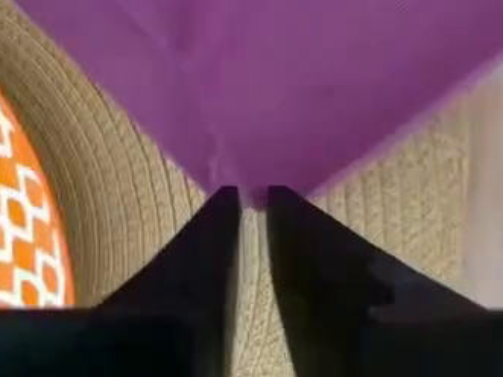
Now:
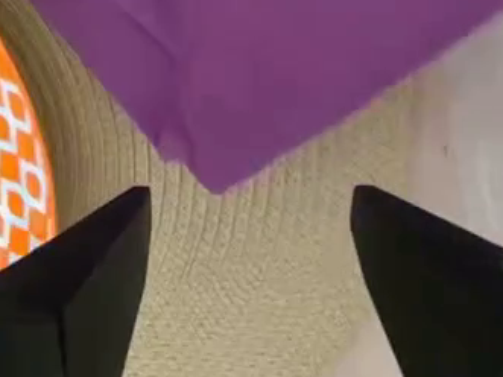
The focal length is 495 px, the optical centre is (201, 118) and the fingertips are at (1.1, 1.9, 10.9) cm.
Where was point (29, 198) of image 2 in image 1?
[44, 290]
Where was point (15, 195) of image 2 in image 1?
[29, 285]
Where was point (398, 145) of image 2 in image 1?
[455, 218]
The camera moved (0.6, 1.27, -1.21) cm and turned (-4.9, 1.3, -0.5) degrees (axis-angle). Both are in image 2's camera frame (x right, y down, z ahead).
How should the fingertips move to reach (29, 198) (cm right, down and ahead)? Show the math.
Same point in image 1: (44, 290)
Lens distortion: small
With the camera's turn undone = (44, 290) rotated by (4.9, -1.3, 0.5) degrees = (34, 244)
Disparity in y = 244 - 198 = 46 px
Pixels from centre = 244 - 118 = 126 px
Depth = (focal length · move down - pixels from centre · move ahead) / disparity = (495 · 1.27 - 126 · (-1.21)) / 46 = (628.65 - (-152.46)) / 46 = 781.11 / 46 = 17.0 cm
Right of the camera = (x - centre x) · depth / focal length = (29 - 201) · 17.0 / 495 = -5.9 cm
Down from the camera = (y - centre y) · depth / focal length = (198 - 118) · 17.0 / 495 = 2.7 cm
From the fingertips = (right, down, depth) - fingertips = (-5.9, 2.7, 17.0) - (1.1, 1.9, 10.9) = (-7.0, 0.8, 6.1) cm
Would closing now pinch that exact spot? no
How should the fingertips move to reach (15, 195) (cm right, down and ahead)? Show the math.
Same point in image 1: (29, 285)
Lens distortion: small
With the camera's turn undone = (29, 285) rotated by (4.9, -1.3, 0.5) degrees = (19, 239)
Disparity in y = 239 - 195 = 44 px
Pixels from centre = 239 - 118 = 121 px
Depth = (focal length · move down - pixels from centre · move ahead) / disparity = (495 · 1.27 - 121 · (-1.21)) / 44 = (628.65 - (-146.41)) / 44 = 775.06 / 44 = 17.6 cm
Right of the camera = (x - centre x) · depth / focal length = (15 - 201) · 17.6 / 495 = -6.6 cm
Down from the camera = (y - centre y) · depth / focal length = (195 - 118) · 17.6 / 495 = 2.7 cm
From the fingertips = (right, down, depth) - fingertips = (-6.6, 2.7, 17.6) - (1.1, 1.9, 10.9) = (-7.7, 0.8, 6.7) cm
Would closing now pinch that exact spot? no
